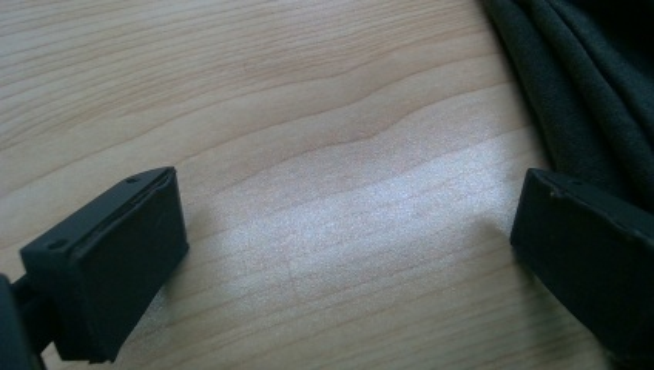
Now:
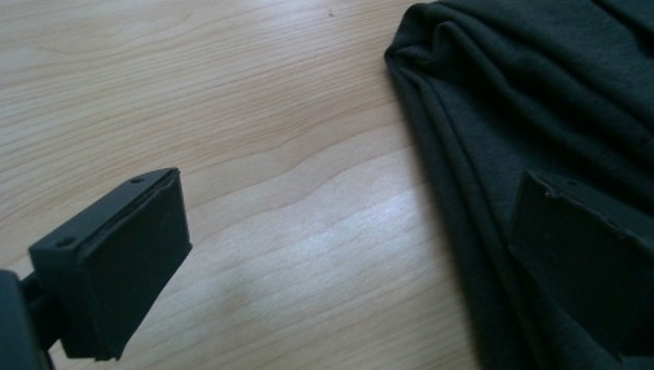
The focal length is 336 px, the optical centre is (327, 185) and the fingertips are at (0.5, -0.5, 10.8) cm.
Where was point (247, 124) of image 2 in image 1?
[308, 45]
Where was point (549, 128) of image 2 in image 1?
out of view
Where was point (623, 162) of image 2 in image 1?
out of view
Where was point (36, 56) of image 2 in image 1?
out of view
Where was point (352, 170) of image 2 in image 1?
[437, 105]
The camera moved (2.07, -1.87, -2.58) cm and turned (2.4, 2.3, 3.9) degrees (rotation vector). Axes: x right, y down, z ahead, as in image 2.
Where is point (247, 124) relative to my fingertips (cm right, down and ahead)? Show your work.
In image 1: (308, 45)
Lens distortion: small
Corrected for the turn = (308, 45) rotated by (-2.4, -2.3, -3.9) degrees = (286, 63)
Disparity in y = 63 - 124 = -61 px
Pixels from centre = 63 - 185 = -122 px
Depth = (focal length · move down - pixels from centre · move ahead) / disparity = (336 · (-1.87) - (-122) · (-2.58)) / (-61) = (-628.32 - 314.76) / (-61) = -943.08 / (-61) = 15.5 cm
Right of the camera = (x - centre x) · depth / focal length = (247 - 327) · 15.5 / 336 = -3.7 cm
Down from the camera = (y - centre y) · depth / focal length = (124 - 185) · 15.5 / 336 = -2.8 cm
From the fingertips = (right, down, depth) - fingertips = (-3.7, -2.8, 15.5) - (0.5, -0.5, 10.8) = (-4.2, -2.3, 4.7) cm
Between the fingers? no
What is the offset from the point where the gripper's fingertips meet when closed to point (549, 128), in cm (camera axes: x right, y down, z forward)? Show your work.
In image 1: out of view, so can't triangulate
Estimated depth ≈ 12.8 cm
Right of the camera = (x - centre x) · depth / focal length = (549 - 327) · 12.8 / 336 = 8.5 cm
Down from the camera = (y - centre y) · depth / focal length = (128 - 185) · 12.8 / 336 = -2.2 cm
From the fingertips = (right, down, depth) - fingertips = (8.5, -2.2, 12.8) - (0.5, -0.5, 10.8) = (8.0, -1.7, 2.0) cm
Between the fingers? no
